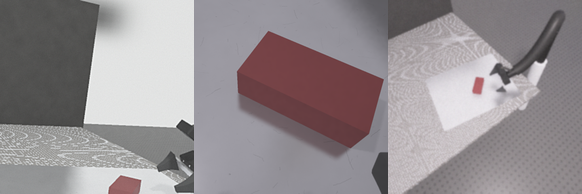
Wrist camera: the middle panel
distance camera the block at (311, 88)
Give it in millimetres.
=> Around 172mm
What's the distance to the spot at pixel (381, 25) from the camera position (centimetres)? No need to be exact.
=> Around 28cm
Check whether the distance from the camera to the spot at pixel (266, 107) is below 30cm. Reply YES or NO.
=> YES
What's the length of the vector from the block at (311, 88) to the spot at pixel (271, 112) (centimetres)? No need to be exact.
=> Around 4cm
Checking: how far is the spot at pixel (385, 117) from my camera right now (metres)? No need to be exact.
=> Around 0.21m
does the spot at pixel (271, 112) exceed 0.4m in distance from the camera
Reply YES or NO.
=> NO
